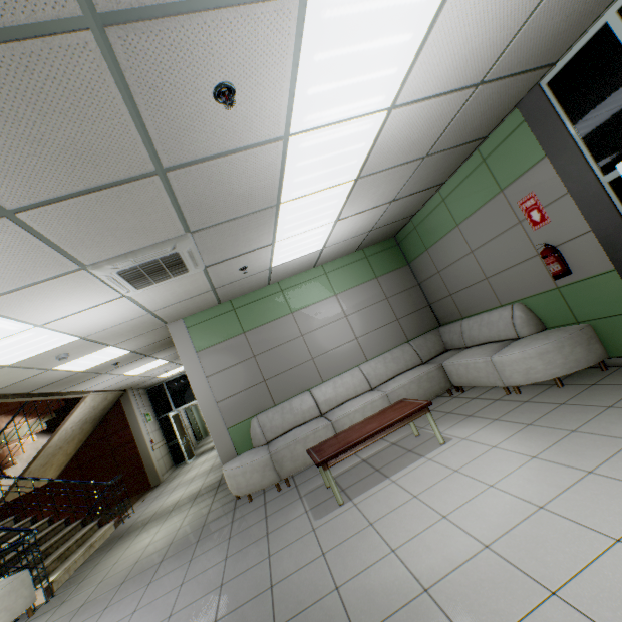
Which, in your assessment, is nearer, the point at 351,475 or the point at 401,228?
the point at 351,475

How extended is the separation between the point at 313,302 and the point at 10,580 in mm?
6072

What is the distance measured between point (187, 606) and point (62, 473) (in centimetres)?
1010

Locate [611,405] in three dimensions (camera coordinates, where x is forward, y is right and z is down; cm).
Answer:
(310, 291, 92)

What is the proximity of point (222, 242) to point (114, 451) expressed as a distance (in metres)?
10.2

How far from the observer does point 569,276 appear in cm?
402

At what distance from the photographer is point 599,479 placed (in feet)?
7.43

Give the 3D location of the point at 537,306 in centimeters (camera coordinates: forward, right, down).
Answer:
(459, 323, -6)

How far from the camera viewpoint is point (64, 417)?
8184mm

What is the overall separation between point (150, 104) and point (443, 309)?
6.06 meters

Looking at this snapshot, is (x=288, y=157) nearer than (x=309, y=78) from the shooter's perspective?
No

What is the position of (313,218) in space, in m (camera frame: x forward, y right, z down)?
(4.29, 0.03, -1.23)

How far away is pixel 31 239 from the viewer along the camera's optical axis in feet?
7.91

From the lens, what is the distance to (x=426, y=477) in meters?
3.34

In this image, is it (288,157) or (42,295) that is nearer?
(288,157)

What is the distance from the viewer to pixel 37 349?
4.41 m

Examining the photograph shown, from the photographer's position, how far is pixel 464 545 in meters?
2.22

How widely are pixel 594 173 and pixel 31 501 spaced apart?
15177 millimetres

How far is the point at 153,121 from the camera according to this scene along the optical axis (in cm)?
194

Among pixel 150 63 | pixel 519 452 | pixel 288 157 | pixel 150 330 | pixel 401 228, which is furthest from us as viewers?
pixel 401 228

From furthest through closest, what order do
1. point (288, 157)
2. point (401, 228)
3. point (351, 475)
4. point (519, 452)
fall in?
point (401, 228)
point (351, 475)
point (519, 452)
point (288, 157)

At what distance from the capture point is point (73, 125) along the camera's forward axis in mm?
1755

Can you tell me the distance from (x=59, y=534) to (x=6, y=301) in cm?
622
